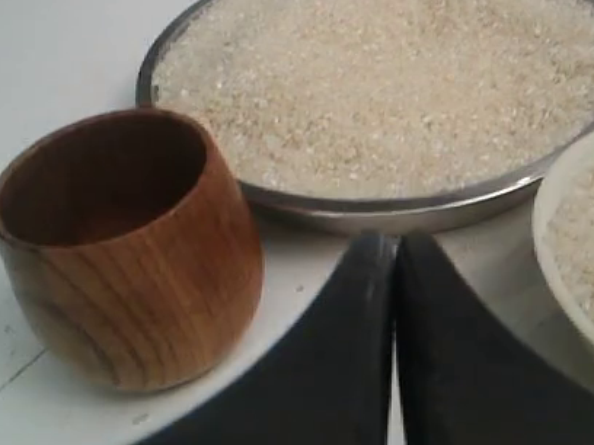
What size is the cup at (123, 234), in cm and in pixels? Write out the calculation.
Physical size ≈ 9.1 cm
Edge pixels: (73, 124), (190, 379)
Size in pixels = sqrt((190 - 73)^2 + (379 - 124)^2) = 281 px
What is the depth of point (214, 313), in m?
0.22
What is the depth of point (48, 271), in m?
0.19
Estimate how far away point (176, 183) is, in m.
0.26
